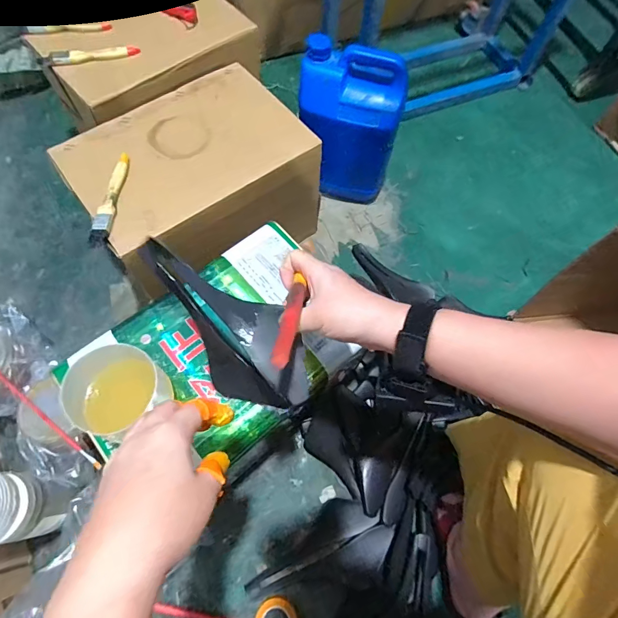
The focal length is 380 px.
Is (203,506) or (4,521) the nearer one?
(203,506)

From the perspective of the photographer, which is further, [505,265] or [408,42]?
[408,42]

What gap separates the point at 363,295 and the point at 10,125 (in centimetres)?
102.6

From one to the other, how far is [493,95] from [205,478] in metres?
1.130

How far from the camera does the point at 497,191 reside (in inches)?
35.46

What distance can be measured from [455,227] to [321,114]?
386 millimetres

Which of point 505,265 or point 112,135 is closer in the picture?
point 112,135

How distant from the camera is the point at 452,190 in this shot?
89.4 cm

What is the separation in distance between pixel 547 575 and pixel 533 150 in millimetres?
971

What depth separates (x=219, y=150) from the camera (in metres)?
0.596

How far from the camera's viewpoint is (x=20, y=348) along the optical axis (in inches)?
25.18

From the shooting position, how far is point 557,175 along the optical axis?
0.942 meters

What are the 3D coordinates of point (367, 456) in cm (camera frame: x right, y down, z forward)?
(9.6, 24.1, 62.6)

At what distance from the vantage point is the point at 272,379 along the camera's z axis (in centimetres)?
37.4

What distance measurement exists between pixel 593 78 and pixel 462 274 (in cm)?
64.6

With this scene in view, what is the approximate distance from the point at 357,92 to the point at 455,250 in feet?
1.250

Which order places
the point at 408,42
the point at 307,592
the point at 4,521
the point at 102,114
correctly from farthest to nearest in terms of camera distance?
the point at 408,42 > the point at 102,114 > the point at 307,592 > the point at 4,521

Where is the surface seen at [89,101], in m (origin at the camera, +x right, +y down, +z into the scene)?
(-0.360, -0.342, 0.631)

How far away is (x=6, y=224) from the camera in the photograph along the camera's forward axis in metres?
0.804

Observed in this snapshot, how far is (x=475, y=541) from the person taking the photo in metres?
0.471

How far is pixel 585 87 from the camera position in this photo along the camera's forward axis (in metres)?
0.978

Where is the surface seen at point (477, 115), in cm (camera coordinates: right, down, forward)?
(42.5, -48.8, 97.0)

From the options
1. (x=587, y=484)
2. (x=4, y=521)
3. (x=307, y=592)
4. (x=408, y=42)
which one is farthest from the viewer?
(x=408, y=42)
